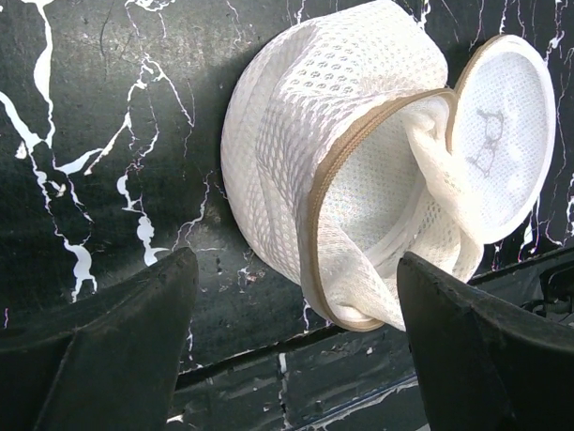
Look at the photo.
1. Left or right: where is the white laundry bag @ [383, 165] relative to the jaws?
right
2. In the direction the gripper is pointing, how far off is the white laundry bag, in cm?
12.1
